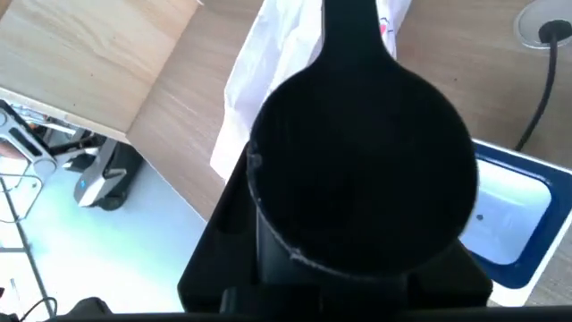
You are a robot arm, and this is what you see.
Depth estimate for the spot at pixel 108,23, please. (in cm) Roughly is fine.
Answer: Estimated at 54 cm.
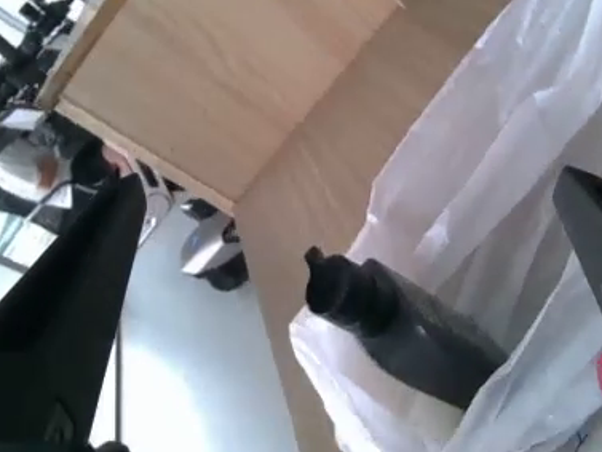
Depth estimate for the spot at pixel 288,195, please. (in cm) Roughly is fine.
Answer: Estimated at 61 cm.
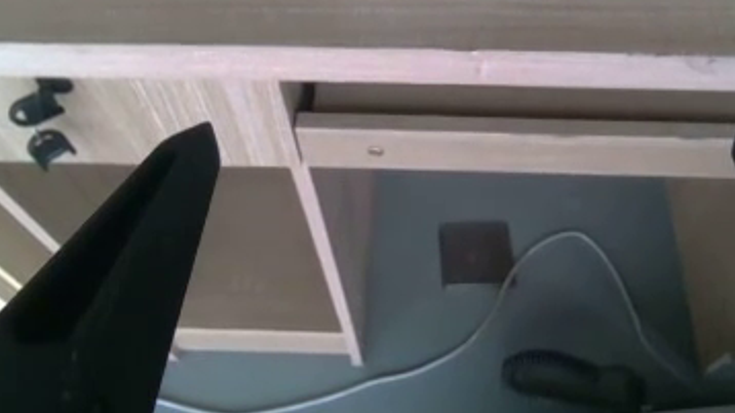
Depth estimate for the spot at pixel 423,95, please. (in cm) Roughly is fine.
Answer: Estimated at 48 cm.
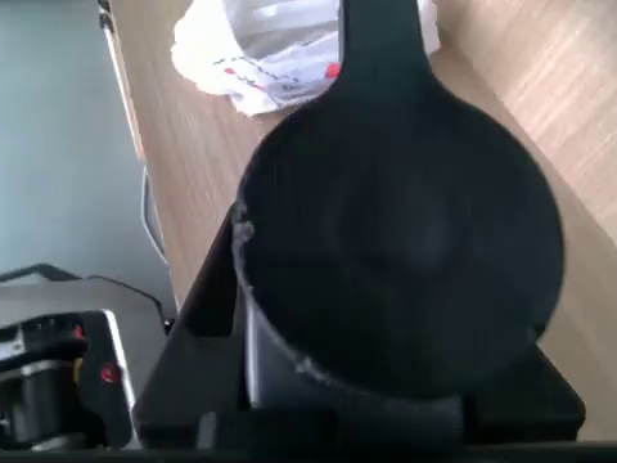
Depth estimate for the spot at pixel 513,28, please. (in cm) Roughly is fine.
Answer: Estimated at 57 cm.
